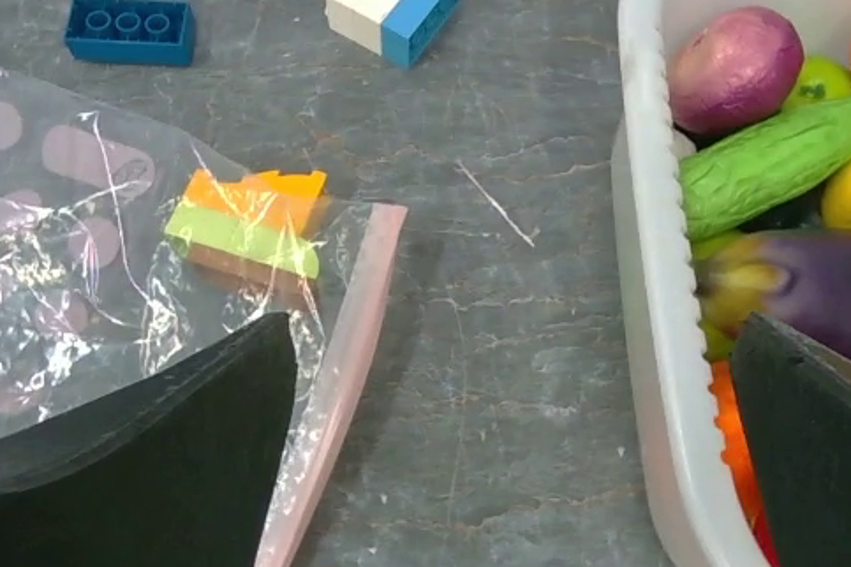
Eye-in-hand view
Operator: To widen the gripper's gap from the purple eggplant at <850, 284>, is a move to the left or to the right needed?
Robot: Left.
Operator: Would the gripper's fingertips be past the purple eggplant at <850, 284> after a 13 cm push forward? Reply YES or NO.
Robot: YES.
